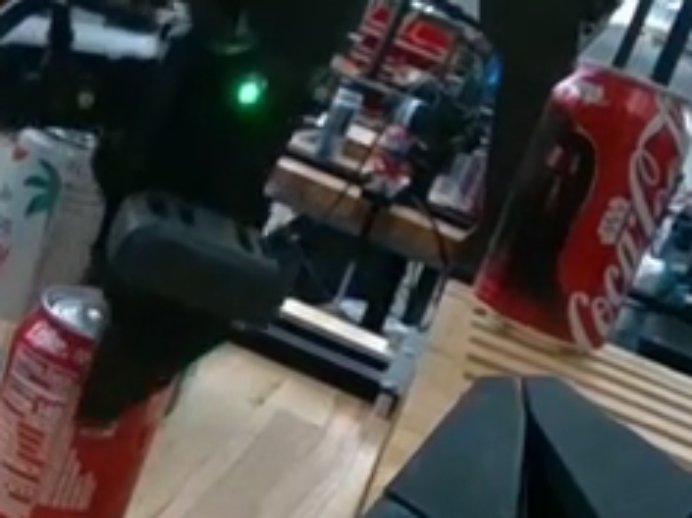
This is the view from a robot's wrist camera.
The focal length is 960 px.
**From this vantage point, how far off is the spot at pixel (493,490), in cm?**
~7.5 cm.

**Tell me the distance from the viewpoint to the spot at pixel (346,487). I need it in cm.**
~62.8 cm.

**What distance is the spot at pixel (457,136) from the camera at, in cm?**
~203.2 cm.

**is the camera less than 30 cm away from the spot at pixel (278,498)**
No.

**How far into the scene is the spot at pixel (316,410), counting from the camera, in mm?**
~732 mm.

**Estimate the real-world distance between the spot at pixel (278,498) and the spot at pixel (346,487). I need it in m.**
~0.064 m.

